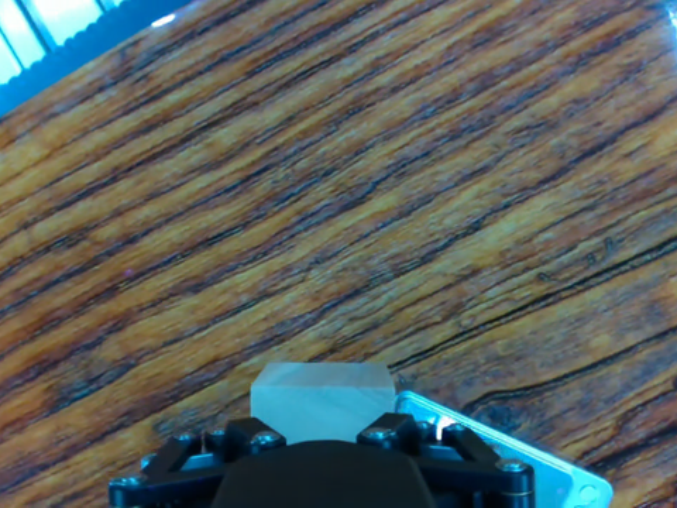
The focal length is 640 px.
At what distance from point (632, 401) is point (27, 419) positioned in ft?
1.092

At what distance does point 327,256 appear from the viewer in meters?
0.348

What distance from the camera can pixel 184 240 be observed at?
0.349 m

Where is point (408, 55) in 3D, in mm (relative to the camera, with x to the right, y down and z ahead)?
(37, -106, 344)

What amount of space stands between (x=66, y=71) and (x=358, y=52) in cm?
15.9

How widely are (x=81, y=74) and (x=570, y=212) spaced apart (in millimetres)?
275

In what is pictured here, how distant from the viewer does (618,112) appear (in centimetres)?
34.2

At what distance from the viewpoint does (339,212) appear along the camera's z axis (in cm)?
34.7

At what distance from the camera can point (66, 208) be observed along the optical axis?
1.151ft

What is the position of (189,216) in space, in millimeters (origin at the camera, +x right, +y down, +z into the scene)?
(-82, -21, 349)

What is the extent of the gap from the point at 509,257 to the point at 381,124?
99 millimetres

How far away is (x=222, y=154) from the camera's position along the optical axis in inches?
13.68

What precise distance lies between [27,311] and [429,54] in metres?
0.262

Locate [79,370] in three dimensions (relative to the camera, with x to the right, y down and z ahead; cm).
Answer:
(-14.4, 6.5, 35.3)

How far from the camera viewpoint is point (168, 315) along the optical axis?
351 mm

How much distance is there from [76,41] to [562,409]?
33.0 centimetres

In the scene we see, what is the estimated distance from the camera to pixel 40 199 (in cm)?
35.1

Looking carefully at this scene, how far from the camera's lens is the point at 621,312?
13.56 inches
